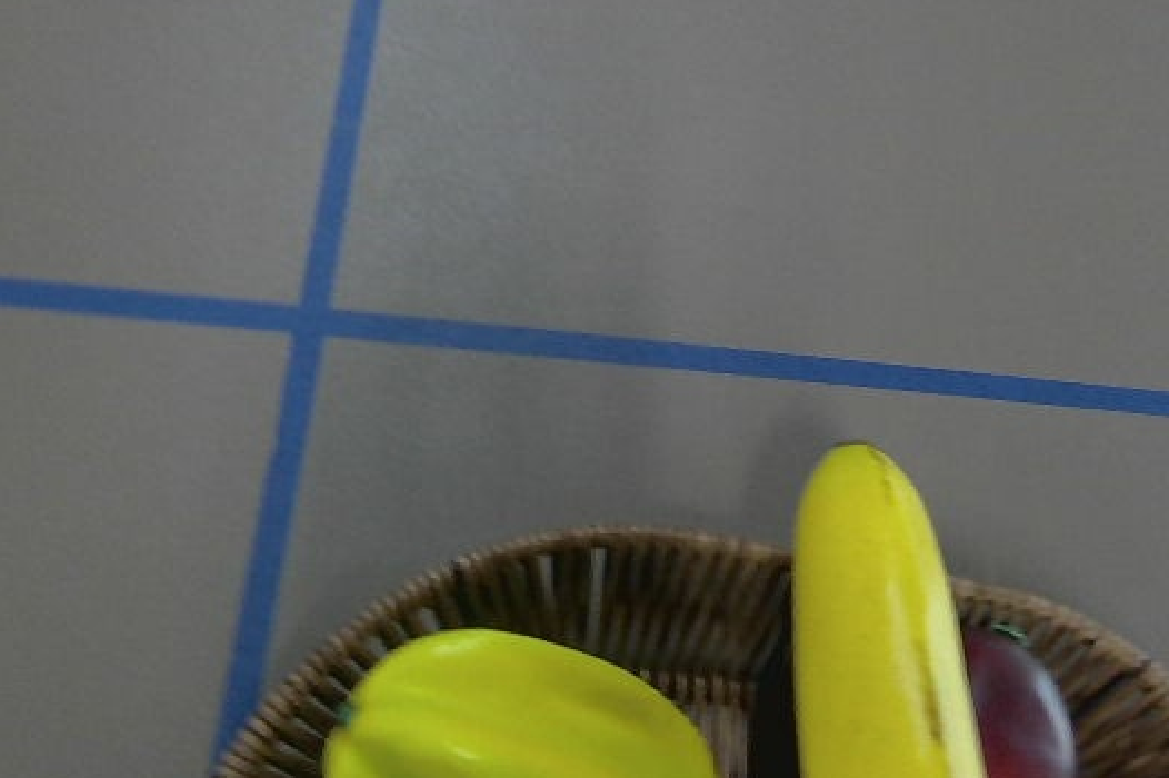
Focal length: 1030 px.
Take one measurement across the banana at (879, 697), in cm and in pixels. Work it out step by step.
Real size ≈ 4.1 cm
Edge pixels: (796, 714), (966, 681)
Size in pixels = √((966 - 796)² + (714 - 681)²) = 173 px
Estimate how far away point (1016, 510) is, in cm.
36.4
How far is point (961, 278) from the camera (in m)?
0.393
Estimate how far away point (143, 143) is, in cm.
34.6
